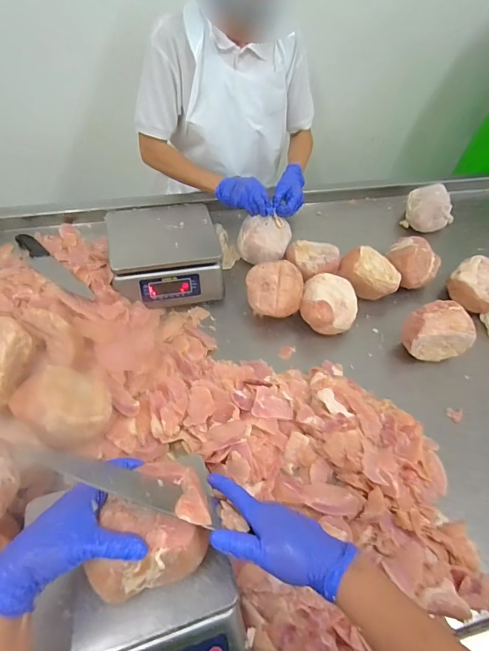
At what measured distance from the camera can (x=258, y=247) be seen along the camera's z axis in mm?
937

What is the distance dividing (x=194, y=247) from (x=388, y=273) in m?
0.435

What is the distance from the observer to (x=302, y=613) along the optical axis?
52.5cm

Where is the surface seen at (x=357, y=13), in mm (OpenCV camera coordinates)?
(421, -1161, 1487)

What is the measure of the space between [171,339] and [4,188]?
1.349 metres

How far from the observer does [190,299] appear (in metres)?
0.870

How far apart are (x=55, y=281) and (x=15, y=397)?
28.9 centimetres

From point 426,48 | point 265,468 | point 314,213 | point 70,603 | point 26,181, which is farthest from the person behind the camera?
point 26,181

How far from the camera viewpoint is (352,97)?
161.1 cm

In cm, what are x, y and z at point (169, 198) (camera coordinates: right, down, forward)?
(-20.3, -34.7, 111.1)

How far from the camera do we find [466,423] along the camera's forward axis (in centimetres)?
74.4

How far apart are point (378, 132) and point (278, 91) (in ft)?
2.767

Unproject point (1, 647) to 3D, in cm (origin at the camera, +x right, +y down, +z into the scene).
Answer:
(-19.9, 26.5, 34.0)

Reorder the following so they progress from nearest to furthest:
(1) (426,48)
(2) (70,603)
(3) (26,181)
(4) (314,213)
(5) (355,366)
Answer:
(2) (70,603)
(5) (355,366)
(4) (314,213)
(1) (426,48)
(3) (26,181)

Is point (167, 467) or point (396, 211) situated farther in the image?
point (396, 211)

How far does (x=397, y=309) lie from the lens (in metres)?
0.947

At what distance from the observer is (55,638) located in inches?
16.69

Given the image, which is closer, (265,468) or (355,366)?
(265,468)

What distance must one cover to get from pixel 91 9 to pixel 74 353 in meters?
1.464

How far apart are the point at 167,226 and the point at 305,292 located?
0.332 m

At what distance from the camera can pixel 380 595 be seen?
371mm

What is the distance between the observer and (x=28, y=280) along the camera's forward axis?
2.614ft

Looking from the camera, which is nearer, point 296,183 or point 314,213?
point 296,183
